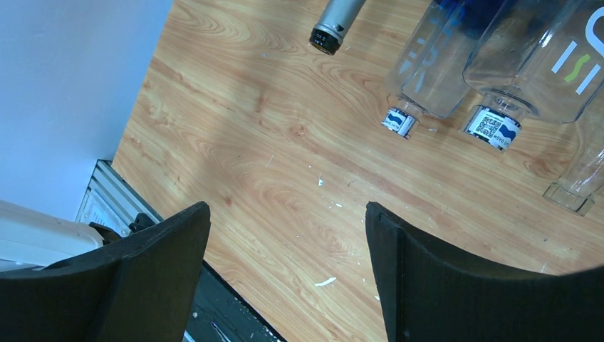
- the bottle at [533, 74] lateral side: Right
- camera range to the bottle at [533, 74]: 19 centimetres
